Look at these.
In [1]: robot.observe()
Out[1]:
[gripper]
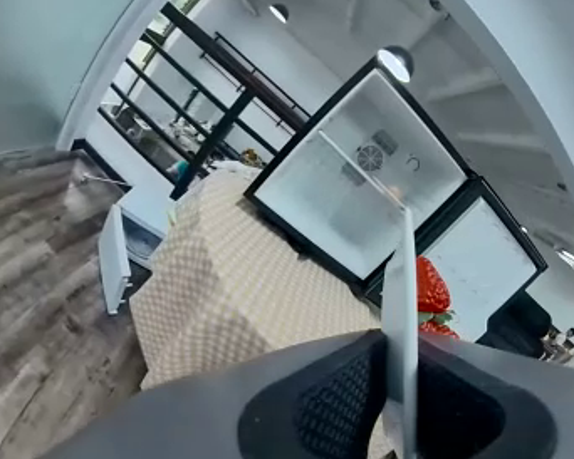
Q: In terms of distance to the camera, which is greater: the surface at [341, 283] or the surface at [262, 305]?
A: surface at [341, 283]
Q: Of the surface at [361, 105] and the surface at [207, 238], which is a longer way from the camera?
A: surface at [361, 105]
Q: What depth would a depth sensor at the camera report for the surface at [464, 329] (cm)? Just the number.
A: 62.9
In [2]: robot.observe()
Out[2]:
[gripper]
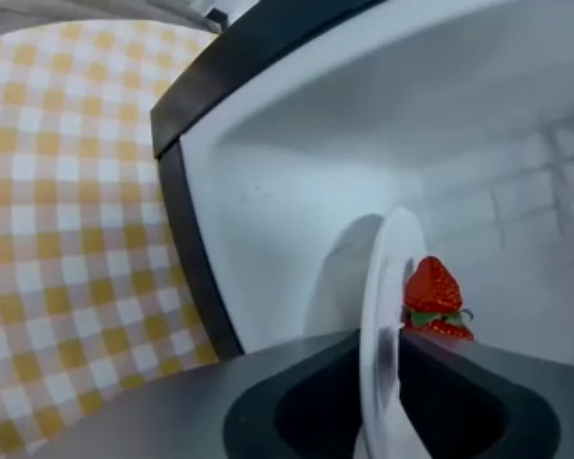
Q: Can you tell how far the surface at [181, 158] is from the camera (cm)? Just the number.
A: 8.3
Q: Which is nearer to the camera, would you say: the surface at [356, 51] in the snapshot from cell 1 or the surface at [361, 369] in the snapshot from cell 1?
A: surface at [361, 369] in the snapshot from cell 1
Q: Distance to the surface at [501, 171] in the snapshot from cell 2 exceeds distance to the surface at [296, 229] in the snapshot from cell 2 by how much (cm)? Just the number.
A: 6.4
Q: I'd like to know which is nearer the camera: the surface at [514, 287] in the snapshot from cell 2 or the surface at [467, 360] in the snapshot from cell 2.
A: surface at [467, 360] in the snapshot from cell 2
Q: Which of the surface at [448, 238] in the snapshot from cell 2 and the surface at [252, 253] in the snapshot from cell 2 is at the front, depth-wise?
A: surface at [252, 253] in the snapshot from cell 2
